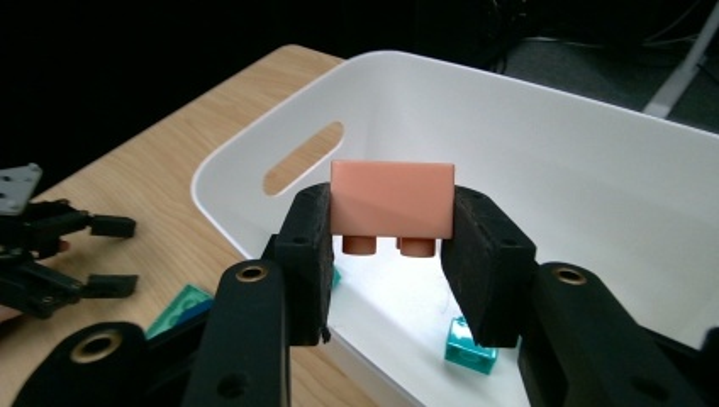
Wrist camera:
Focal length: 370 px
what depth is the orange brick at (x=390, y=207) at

approximately 9.7cm

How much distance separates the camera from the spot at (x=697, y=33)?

approximately 148.3cm

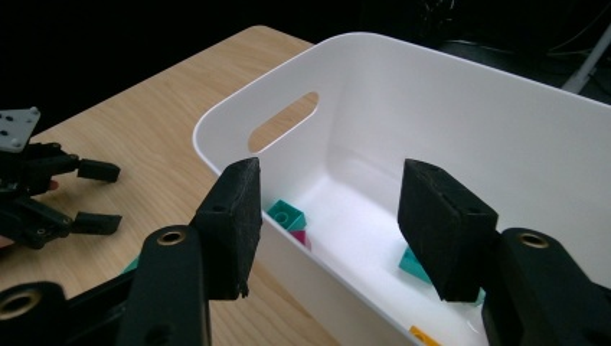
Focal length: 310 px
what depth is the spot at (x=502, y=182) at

approximately 25.0cm

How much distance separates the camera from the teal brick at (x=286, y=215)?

approximately 29.4cm

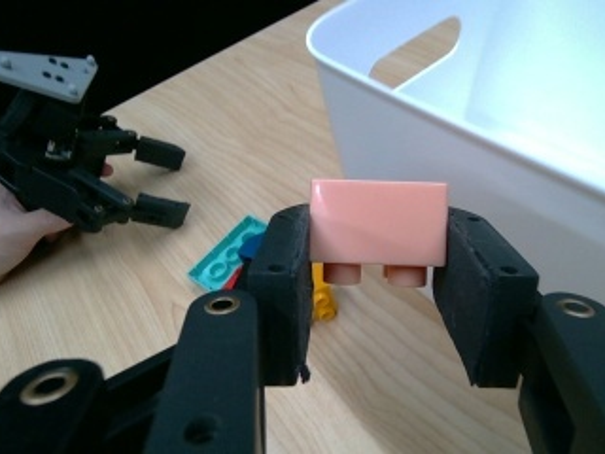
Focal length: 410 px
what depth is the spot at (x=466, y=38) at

approximately 26.3cm

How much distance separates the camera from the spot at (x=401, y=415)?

approximately 21.0cm

